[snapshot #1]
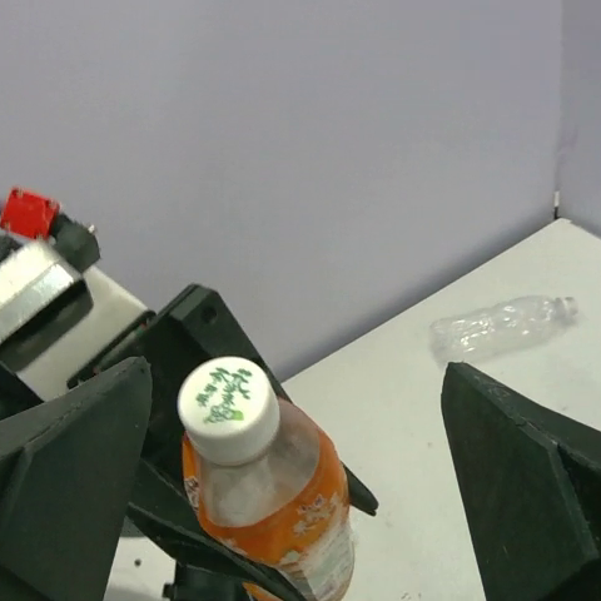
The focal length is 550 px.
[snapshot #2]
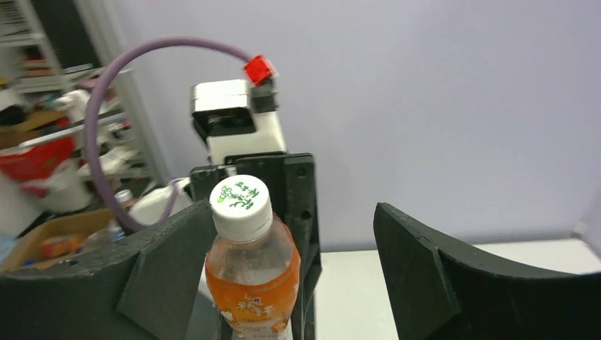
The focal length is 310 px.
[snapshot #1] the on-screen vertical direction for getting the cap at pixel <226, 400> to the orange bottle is down
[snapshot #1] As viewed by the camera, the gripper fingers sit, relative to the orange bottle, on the right.
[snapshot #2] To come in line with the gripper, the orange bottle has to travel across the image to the right.
